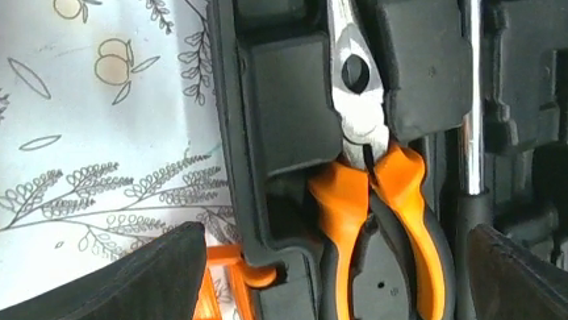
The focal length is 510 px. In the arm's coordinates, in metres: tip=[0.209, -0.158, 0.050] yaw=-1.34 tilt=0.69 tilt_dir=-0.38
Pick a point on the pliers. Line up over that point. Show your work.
Pliers: pixel (374, 162)
Spot straight below the gripper: (302, 204)
Offset right in the image ≈ 0.026 m
Offset up in the image ≈ 0.012 m
Image right, in the arm's axes = (cos(yaw), sin(yaw)) = (cos(-1.34), sin(-1.34)) = (0.229, -0.973)
Image up, in the arm's axes = (-sin(yaw), cos(yaw)) = (0.973, 0.229)
Move = offset right · image right + offset up · image up = 0.026 · (0.229, -0.973) + 0.012 · (0.973, 0.229) = (0.018, -0.023) m
Goal = tip + move = (0.209, -0.158) + (0.018, -0.023) = (0.227, -0.181) m
Distance to move = √(0.018² + (-0.023)²) = 0.029 m
Lined up before the move (within 0.02 m)? 0.029 ≥ 0.02, so no
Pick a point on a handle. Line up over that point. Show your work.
Handle: pixel (400, 170)
Spot straight below the gripper: (302, 204)
Offset right in the image ≈ 0.033 m
Offset up in the image ≈ 0.010 m
Image right, in the arm's axes = (cos(yaw), sin(yaw)) = (cos(-1.34), sin(-1.34)) = (0.229, -0.973)
Image up, in the arm's axes = (-sin(yaw), cos(yaw)) = (0.973, 0.229)
Move = offset right · image right + offset up · image up = 0.033 · (0.229, -0.973) + 0.010 · (0.973, 0.229) = (0.017, -0.030) m
Goal = tip + move = (0.209, -0.158) + (0.017, -0.030) = (0.226, -0.188) m
Distance to move = √(0.017² + (-0.030)²) = 0.034 m
Lined up before the move (within 0.02 m)? 0.034 ≥ 0.02, so no
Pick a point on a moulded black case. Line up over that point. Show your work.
Moulded black case: pixel (551, 25)
Spot straight below the gripper: (302, 204)
Offset right in the image ≈ 0.092 m
Offset up in the image ≈ 0.056 m
Image right, in the arm's axes = (cos(yaw), sin(yaw)) = (cos(-1.34), sin(-1.34)) = (0.229, -0.973)
Image up, in the arm's axes = (-sin(yaw), cos(yaw)) = (0.973, 0.229)
Move = offset right · image right + offset up · image up = 0.092 · (0.229, -0.973) + 0.056 · (0.973, 0.229) = (0.076, -0.077) m
Goal = tip + move = (0.209, -0.158) + (0.076, -0.077) = (0.285, -0.235) m
Distance to move = √(0.076² + (-0.077)²) = 0.108 m
Lined up before the move (within 0.02 m)? 0.108 ≥ 0.02, so no
